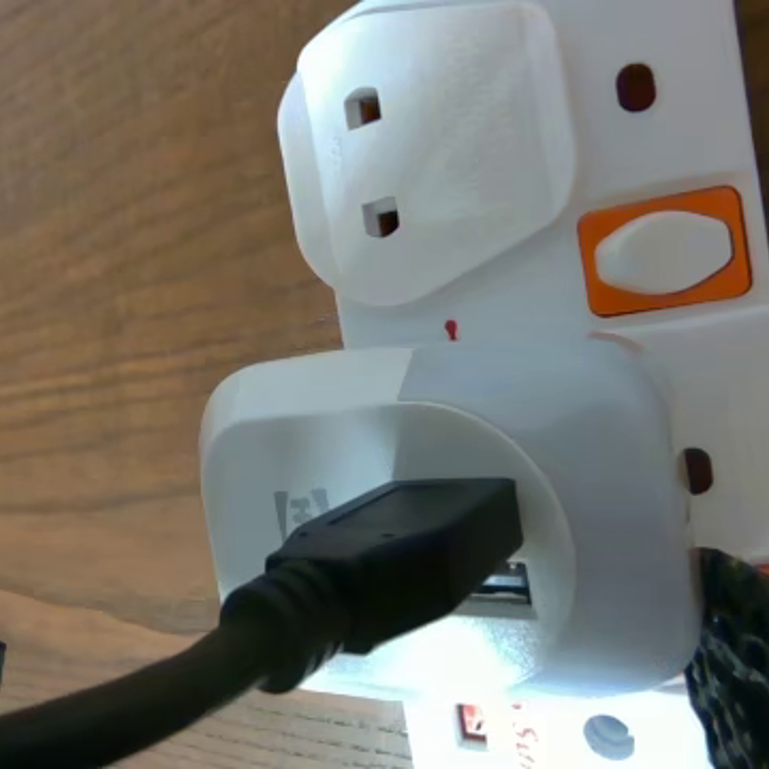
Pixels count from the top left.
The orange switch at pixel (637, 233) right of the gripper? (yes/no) yes
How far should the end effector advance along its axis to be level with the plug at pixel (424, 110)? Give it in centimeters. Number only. 4.3
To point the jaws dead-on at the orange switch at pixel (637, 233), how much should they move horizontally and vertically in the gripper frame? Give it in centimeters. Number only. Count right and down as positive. [4.7, -5.0]
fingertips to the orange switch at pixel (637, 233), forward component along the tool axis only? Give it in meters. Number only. 0.026
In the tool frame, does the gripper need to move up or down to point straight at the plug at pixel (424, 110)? up
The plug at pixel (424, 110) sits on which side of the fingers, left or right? right
